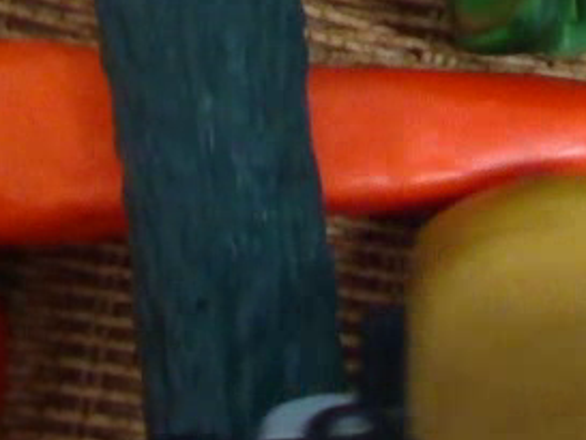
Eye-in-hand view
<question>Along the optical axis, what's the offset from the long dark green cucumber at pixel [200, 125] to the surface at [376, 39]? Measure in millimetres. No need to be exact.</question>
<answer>69</answer>
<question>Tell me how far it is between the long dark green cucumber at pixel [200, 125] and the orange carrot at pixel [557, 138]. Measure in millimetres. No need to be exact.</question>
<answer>79</answer>
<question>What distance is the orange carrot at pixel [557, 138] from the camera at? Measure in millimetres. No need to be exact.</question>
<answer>256</answer>
